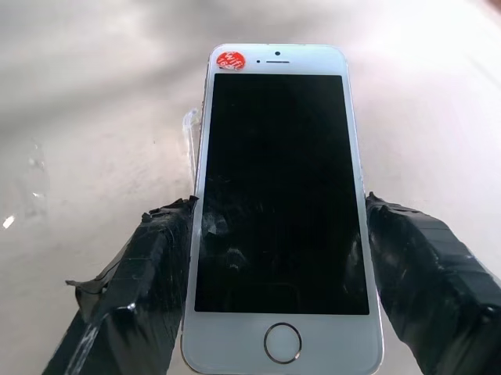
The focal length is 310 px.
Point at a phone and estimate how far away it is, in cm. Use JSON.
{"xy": [282, 298], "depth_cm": 8.6}
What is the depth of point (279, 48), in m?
0.123
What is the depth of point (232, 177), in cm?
10.2
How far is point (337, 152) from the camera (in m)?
0.106
